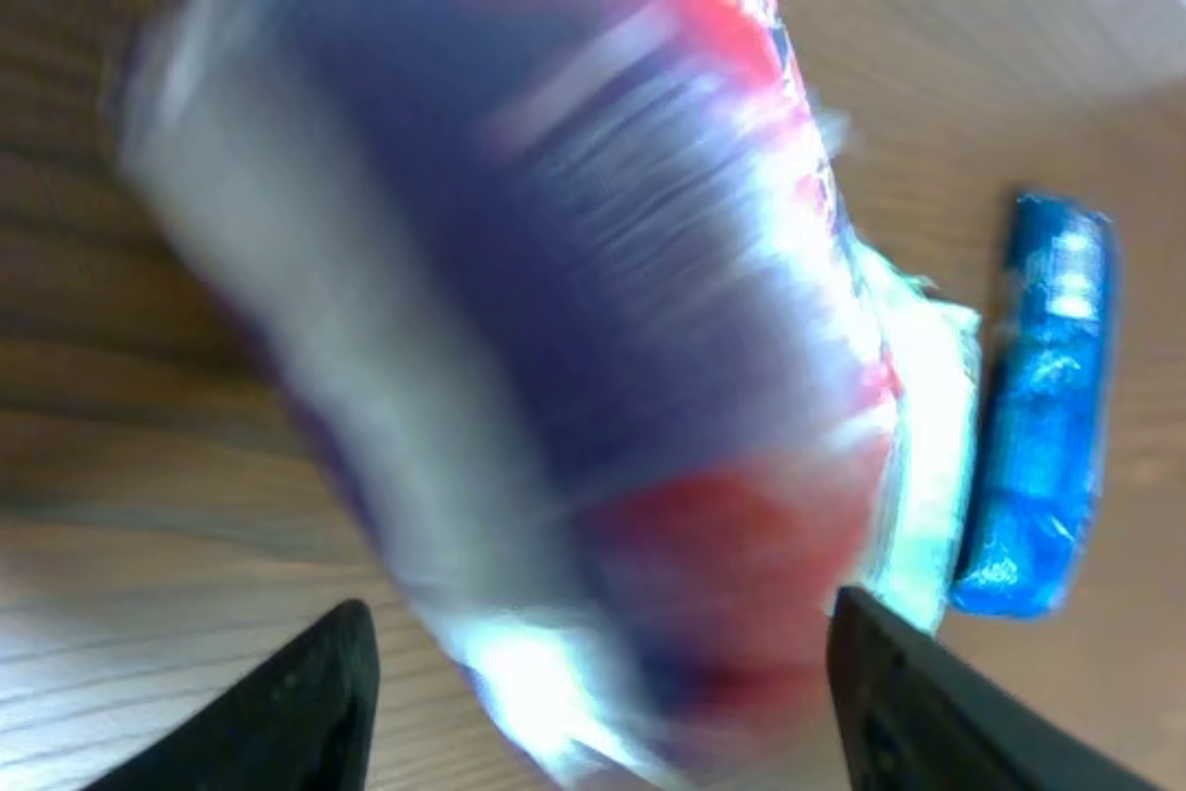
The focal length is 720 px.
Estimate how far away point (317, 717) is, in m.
0.075
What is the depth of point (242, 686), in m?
0.071
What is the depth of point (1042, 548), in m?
0.297
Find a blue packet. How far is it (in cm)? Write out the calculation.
Location: (1031, 508)
Edge pixels: (1013, 616), (1082, 206)
Size in the image = sqrt((1082 - 1013)^2 + (616 - 206)^2) = 416 px
Actual size ≈ 18.7 cm
Depth = focal length * actual size / size in the image = 720 * 18.7 / 416 = 32.4 cm
